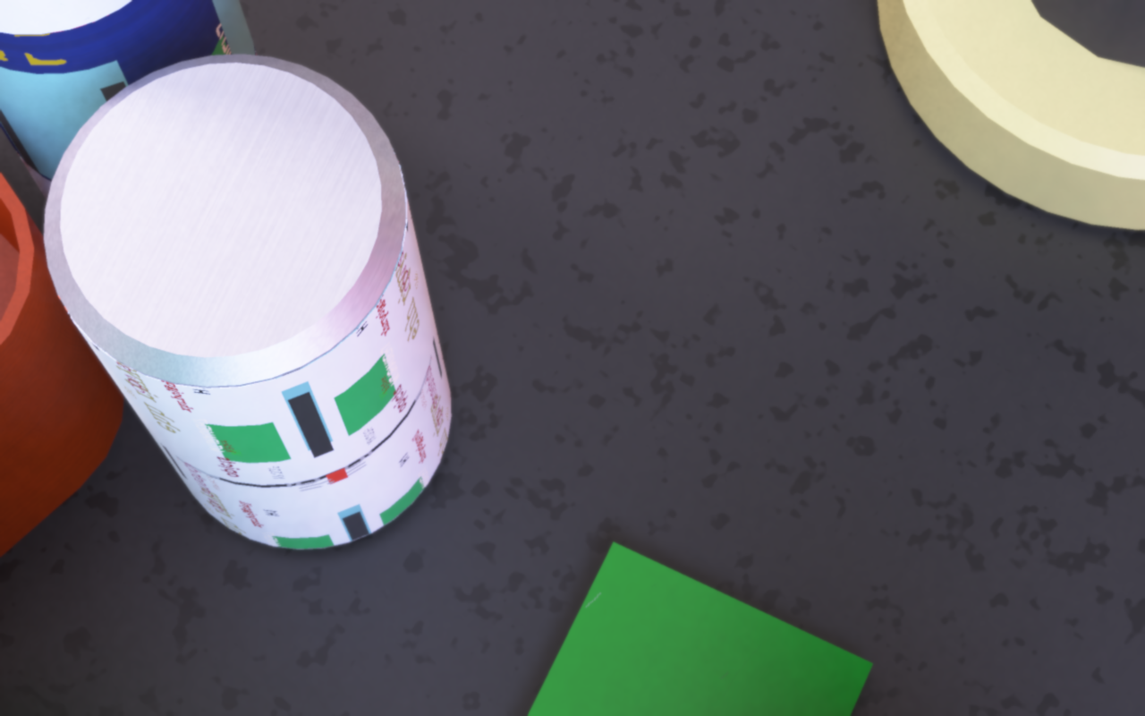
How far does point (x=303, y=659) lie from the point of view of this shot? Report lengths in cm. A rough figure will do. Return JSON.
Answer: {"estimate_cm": 46}
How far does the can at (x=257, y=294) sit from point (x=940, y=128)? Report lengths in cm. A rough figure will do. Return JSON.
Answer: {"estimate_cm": 20}
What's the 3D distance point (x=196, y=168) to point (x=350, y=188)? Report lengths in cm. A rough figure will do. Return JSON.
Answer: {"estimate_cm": 3}
